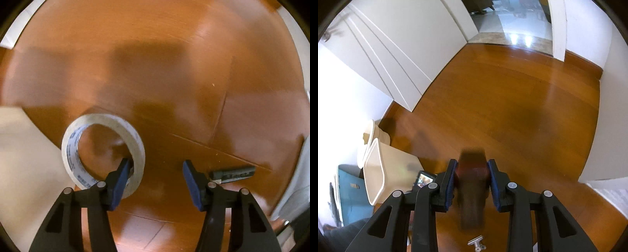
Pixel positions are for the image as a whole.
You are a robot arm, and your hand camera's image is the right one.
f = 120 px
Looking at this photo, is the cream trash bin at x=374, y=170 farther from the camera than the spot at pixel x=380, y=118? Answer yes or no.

No

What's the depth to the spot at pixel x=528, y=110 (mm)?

Approx. 435 mm

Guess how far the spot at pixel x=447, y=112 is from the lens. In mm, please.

Approx. 592 mm

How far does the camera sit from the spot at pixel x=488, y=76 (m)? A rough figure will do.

Approx. 0.58 m

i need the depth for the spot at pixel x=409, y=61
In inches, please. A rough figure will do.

Approx. 22 in

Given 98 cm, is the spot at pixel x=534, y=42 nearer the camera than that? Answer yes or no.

Yes

